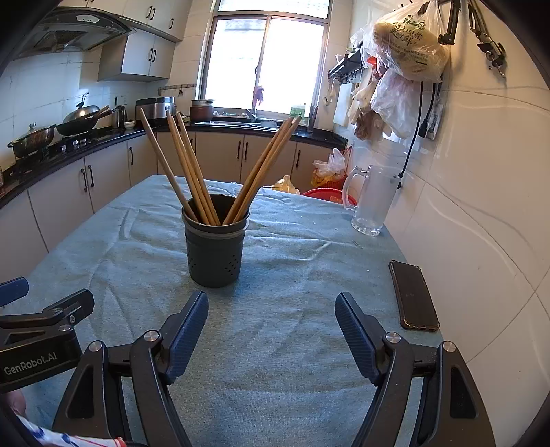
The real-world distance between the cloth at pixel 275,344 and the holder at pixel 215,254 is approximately 0.124m.
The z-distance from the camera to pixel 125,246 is 0.299m.
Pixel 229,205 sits 0.277m from the camera.
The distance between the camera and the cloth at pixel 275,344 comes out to 0.217m.
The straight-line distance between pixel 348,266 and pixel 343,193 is 0.207m.
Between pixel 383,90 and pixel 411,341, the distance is 0.707m.
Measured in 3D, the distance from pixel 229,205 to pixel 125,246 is 0.202m.
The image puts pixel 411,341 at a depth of 0.227m.
